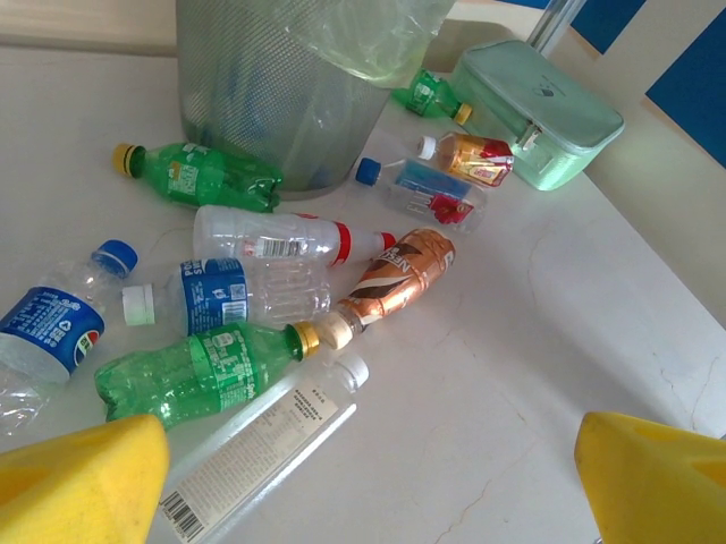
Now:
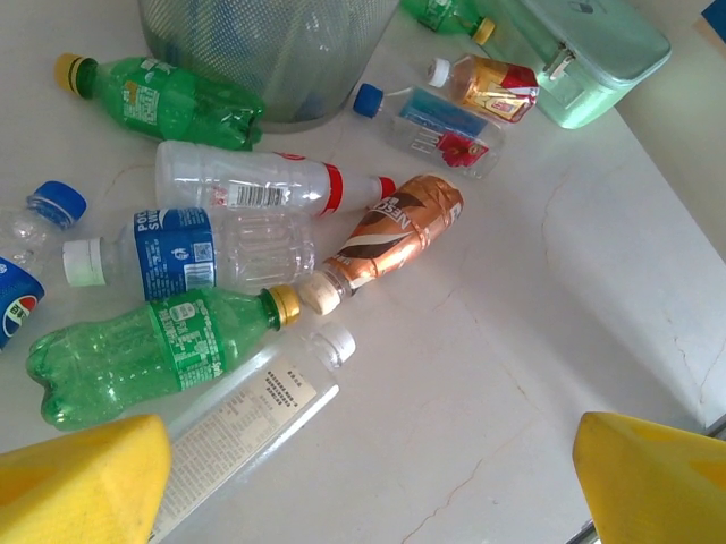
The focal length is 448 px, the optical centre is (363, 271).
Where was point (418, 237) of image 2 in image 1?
[417, 279]
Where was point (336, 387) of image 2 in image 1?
[354, 405]
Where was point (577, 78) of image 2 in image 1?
[546, 148]
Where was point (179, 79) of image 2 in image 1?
[214, 158]
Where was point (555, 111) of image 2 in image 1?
[530, 176]
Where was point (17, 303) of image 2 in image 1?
[86, 335]
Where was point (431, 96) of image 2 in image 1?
[422, 166]
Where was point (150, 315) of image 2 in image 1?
[195, 343]
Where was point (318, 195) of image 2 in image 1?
[329, 248]
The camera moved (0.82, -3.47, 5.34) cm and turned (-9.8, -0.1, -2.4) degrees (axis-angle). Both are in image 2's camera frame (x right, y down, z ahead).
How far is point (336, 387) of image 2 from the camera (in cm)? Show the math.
Match in image 1: (354, 405)
Lens distortion: small
With the camera's turn undone = (354, 405) rotated by (9.8, 0.1, 2.4) degrees = (351, 324)
Disparity in y = 324 - 387 = -63 px
Pixels from centre = 324 - 271 = 53 px
Depth = (focal length * move down - pixels from centre * move ahead) / disparity = (448 * (-3.47) - 53 * 5.34) / (-63) = (-1554.56 - 283.02) / (-63) = -1837.58 / (-63) = 29.2 cm
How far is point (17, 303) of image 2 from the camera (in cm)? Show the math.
Match in image 1: (86, 335)
Lens distortion: small
With the camera's turn undone = (86, 335) rotated by (9.8, 0.1, 2.4) degrees = (88, 246)
Disparity in x = 88 - 17 = 71 px
Pixels from centre = 88 - 363 = -275 px
Depth = (focal length * move right - pixels from centre * move ahead) / disparity = (448 * 0.82 - (-275) * 5.34) / 71 = (367.36 - (-1468.5)) / 71 = 1835.86 / 71 = 25.9 cm
